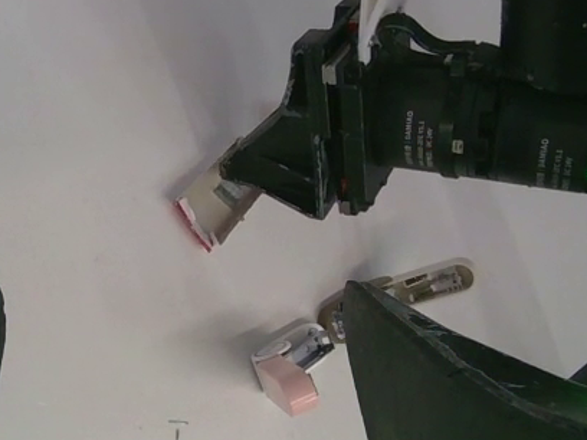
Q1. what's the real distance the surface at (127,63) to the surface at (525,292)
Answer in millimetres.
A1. 423 millimetres

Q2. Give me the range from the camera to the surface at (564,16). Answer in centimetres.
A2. 23.7 centimetres

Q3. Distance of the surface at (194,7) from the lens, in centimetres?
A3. 42.4 centimetres

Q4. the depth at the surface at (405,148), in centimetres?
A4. 31.2 centimetres

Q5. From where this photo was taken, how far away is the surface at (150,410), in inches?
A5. 13.1 inches

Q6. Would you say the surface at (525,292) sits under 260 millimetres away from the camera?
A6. no

